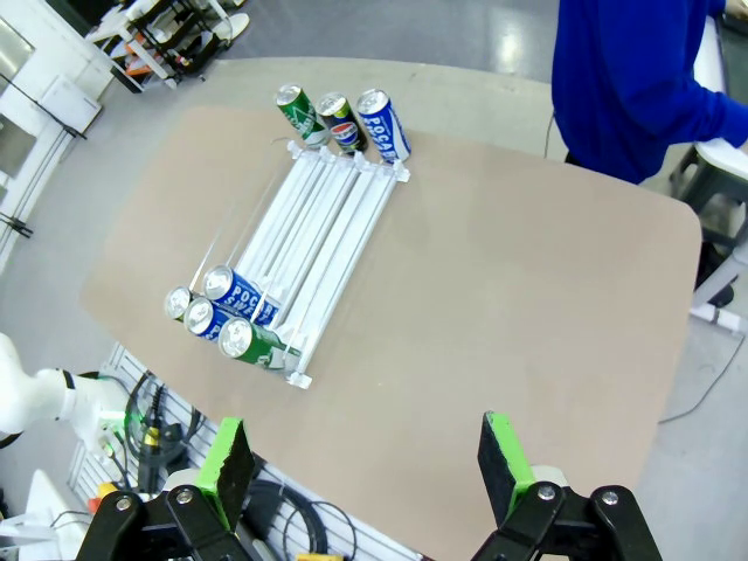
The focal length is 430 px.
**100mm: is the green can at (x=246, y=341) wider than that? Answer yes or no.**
No.

